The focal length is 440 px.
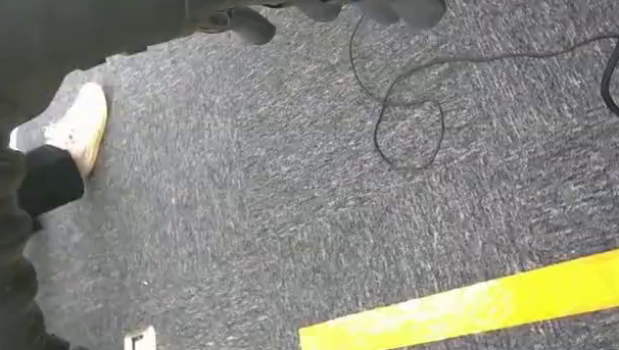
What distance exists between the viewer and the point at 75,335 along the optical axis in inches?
48.07

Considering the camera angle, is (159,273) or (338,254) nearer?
(338,254)

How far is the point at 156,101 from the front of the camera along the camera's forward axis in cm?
115.3

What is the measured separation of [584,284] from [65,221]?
137.1cm

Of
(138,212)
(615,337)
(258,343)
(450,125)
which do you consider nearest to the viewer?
(615,337)

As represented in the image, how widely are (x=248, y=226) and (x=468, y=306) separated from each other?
1.474 ft

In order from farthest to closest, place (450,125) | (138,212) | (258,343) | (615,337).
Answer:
1. (138,212)
2. (258,343)
3. (450,125)
4. (615,337)

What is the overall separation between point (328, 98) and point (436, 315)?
408mm

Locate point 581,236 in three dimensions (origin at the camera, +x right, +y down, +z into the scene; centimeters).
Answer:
(32.3, 7.3, 50.2)

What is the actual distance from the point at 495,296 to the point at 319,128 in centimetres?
40.6

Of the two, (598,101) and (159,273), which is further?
(159,273)

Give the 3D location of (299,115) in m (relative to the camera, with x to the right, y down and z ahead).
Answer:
(-0.017, -0.113, 0.829)

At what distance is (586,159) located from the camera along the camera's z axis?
511 mm

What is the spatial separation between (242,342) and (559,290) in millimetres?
564

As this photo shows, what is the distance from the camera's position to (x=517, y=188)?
55.9 cm

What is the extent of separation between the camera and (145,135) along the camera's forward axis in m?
1.161

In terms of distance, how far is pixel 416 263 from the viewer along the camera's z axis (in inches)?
24.97

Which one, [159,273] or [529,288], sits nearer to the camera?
[529,288]

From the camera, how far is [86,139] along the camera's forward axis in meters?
1.310

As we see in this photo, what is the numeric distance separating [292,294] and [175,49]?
28.45 inches

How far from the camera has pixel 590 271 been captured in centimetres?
49.0

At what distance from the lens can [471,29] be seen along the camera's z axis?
2.083ft

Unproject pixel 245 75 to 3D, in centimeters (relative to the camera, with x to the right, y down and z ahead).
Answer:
(-13.7, -21.7, 94.7)
